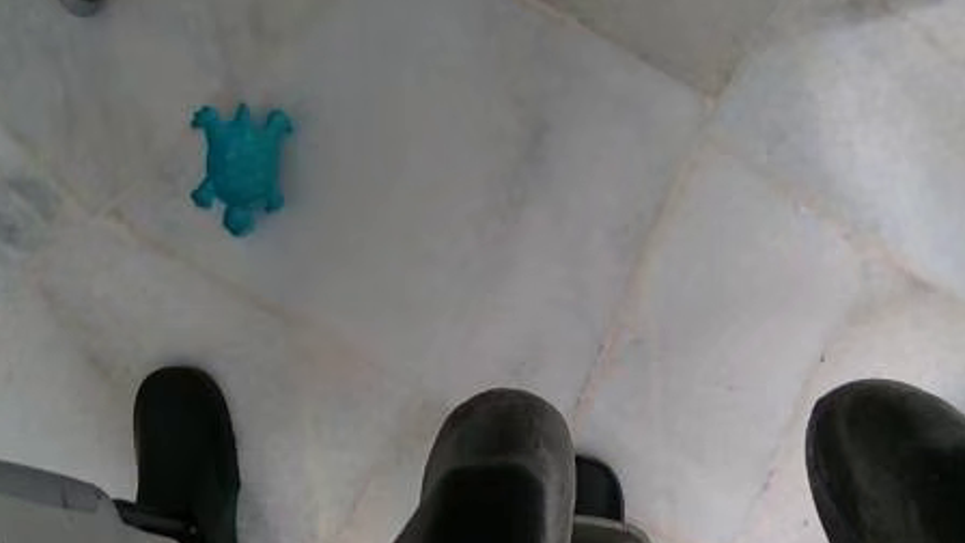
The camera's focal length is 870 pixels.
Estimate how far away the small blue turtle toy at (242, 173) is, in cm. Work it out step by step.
True span ≈ 9.2 cm
Edge pixels: (242, 104), (242, 235)
Span in pixels = 235 - 104 = 131 px
Distance from the camera = focal length × true span / span in pixels = 870 × 9.2 / 131 = 61.1 cm
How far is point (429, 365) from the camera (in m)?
0.63
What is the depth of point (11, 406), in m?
0.64
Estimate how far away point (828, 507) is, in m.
0.10
